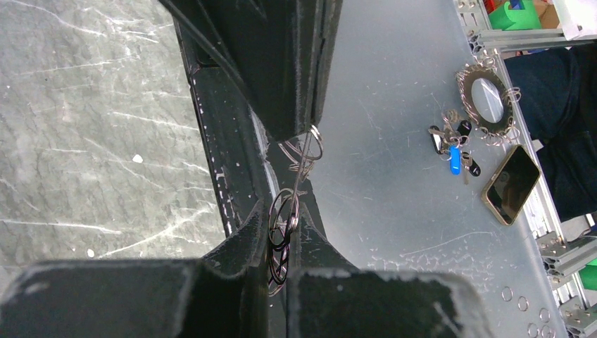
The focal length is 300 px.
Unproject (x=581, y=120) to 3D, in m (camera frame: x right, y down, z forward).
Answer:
(0.685, -0.121, 0.725)

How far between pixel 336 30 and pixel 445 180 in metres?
0.456

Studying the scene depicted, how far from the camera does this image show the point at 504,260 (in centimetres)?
49.0

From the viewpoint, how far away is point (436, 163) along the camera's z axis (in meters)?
0.478

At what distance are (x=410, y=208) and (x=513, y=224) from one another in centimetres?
21.8

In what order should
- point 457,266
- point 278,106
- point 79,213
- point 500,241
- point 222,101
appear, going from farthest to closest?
point 500,241 > point 457,266 > point 222,101 > point 79,213 > point 278,106

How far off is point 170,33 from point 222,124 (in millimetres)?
131

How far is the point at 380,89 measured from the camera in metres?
0.466

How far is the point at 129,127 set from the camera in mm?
337

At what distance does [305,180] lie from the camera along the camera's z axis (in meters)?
0.393

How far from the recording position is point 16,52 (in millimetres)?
314

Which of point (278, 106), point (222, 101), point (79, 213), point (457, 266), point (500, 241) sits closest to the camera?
point (278, 106)

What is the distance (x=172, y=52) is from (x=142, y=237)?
221mm

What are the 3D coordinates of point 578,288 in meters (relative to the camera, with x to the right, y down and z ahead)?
(0.502, 0.210, 0.539)

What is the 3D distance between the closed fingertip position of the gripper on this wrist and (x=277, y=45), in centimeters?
8.6

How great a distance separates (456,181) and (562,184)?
53.0cm

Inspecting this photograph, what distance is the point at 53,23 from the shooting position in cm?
33.1

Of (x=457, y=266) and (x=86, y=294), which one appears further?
(x=457, y=266)

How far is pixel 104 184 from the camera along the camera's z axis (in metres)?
0.319

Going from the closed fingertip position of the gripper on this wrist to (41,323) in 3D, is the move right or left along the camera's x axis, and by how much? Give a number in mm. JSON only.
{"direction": "left", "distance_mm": 19}

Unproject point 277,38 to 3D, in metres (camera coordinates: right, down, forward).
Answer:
(-0.005, -0.034, 0.078)

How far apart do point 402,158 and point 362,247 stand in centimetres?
14.9

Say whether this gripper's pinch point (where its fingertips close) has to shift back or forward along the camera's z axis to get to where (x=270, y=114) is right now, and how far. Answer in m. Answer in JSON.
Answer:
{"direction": "back", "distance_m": 0.054}

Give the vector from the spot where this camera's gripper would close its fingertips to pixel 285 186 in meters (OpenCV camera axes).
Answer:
(-0.009, 0.003, 0.234)

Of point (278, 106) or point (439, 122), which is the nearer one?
point (278, 106)

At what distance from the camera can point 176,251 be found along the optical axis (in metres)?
0.331

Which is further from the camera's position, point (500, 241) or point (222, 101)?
point (500, 241)
